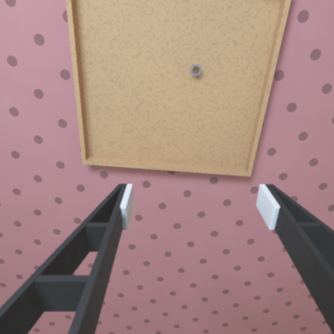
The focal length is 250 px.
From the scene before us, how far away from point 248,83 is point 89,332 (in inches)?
9.51

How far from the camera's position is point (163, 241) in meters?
0.337

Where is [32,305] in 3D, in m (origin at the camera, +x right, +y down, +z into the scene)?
(-0.030, 0.031, 0.057)

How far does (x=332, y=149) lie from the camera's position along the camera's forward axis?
0.879 feet

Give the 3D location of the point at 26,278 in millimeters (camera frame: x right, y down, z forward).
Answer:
(-211, 167, 381)

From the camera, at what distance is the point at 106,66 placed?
0.793ft

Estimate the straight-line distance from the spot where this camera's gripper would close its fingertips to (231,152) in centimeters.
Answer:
18.7

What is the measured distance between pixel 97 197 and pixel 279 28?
0.261m

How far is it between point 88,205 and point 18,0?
219mm

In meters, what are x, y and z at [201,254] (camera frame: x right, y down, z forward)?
(0.048, 0.122, 0.344)

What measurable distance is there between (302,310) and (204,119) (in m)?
0.352

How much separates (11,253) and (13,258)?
0.42 inches

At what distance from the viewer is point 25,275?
37.8 centimetres

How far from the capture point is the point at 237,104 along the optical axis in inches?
9.85

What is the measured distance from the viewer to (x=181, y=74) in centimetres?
24.1

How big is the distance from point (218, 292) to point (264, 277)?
0.239 ft

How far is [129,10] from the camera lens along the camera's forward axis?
220 mm

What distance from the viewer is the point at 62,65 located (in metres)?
0.246

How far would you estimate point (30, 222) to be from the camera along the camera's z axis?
33.4cm
